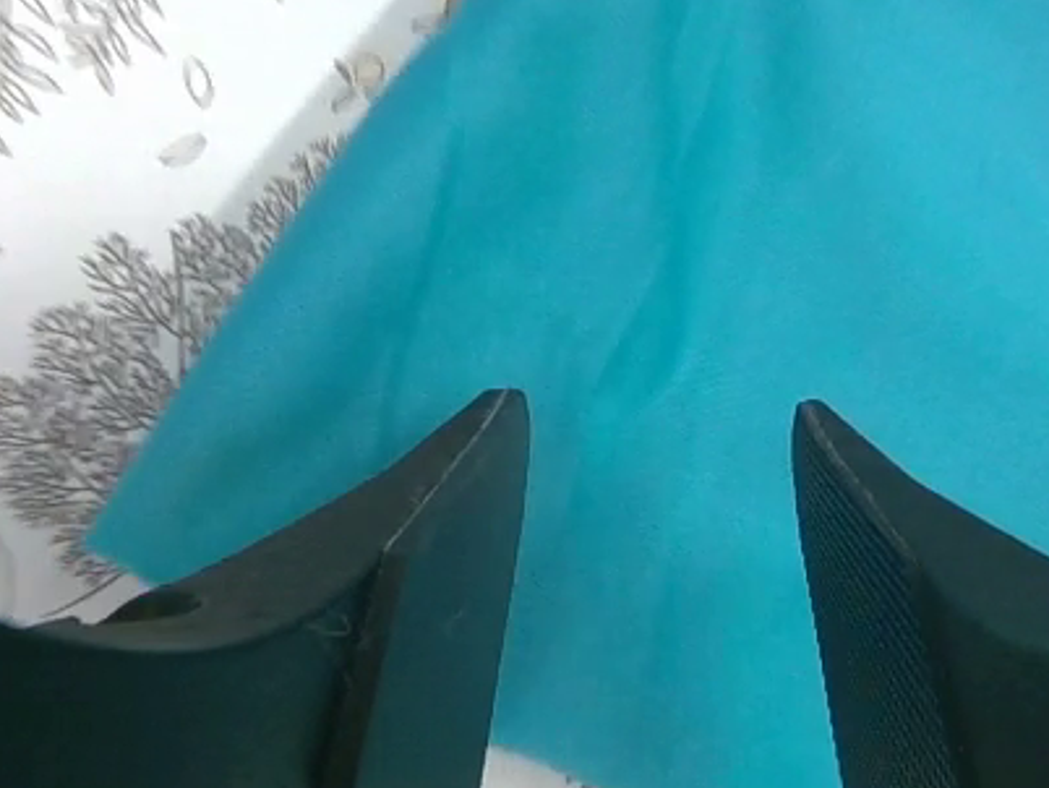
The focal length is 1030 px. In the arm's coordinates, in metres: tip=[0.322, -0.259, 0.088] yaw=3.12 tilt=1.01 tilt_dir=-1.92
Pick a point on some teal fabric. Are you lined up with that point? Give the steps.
Teal fabric: pixel (799, 103)
Where the gripper would land if it went straight down: (548, 402)
Gap right in the image ≈ 0.052 m
Gap up in the image ≈ 0.061 m
Image right, in the arm's axes = (cos(yaw), sin(yaw)) = (cos(3.12), sin(3.12)) = (-1.000, 0.022)
Image up, in the arm's axes = (-sin(yaw), cos(yaw)) = (-0.022, -1.000)
Move = gap right × image right + gap up × image up = 0.052 × (-1.000, 0.022) + 0.061 × (-0.022, -1.000) = (-0.053, -0.060) m
Target = tip + move = (0.322, -0.259) + (-0.053, -0.060) = (0.269, -0.319) m
Length of the move = √((-0.053)² + (-0.060)²) = 0.080 m
Lined up (within 0.02 m)? 0.080 ≥ 0.02, so no
